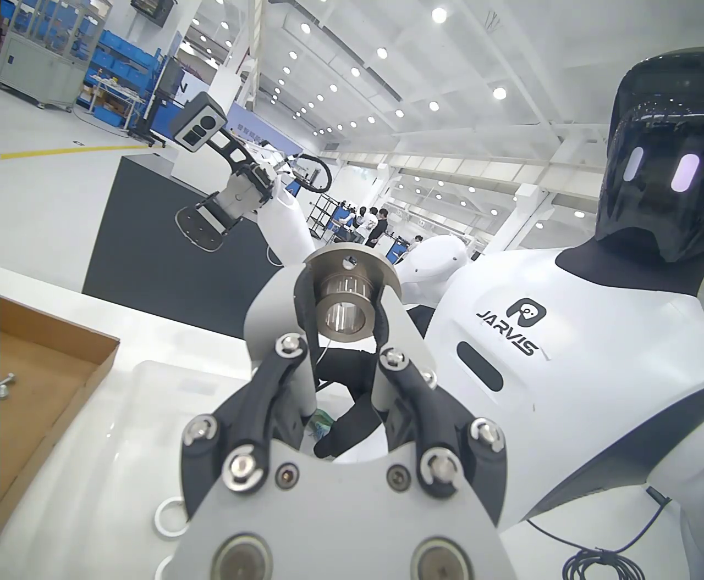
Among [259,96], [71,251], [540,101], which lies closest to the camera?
[71,251]

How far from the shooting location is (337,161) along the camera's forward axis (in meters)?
6.90

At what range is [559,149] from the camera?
13.909ft

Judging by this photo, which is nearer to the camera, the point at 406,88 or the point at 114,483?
the point at 114,483

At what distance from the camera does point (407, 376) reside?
0.08 meters

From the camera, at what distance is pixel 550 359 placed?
23.2cm

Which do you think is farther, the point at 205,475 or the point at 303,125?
the point at 303,125

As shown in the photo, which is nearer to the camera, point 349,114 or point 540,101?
point 540,101

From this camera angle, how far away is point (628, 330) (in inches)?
8.49

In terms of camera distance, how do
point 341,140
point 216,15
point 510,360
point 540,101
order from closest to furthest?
point 510,360 → point 540,101 → point 216,15 → point 341,140

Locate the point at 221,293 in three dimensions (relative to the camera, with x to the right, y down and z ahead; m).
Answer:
(-0.576, -0.004, 1.238)

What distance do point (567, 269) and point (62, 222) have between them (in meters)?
2.86

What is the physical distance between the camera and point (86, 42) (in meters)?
3.49

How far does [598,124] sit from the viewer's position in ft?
11.06

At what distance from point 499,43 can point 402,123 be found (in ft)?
11.36

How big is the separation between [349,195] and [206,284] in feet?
20.71

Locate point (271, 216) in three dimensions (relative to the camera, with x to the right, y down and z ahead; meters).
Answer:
(-0.132, -0.143, 0.480)

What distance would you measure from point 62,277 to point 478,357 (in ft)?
7.10

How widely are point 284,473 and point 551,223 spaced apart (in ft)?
21.48

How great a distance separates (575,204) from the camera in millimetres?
4229

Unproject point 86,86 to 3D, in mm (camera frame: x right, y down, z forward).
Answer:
(-4400, -3552, 3980)

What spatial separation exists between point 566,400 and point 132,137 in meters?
6.66

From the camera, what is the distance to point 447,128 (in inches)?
223.02
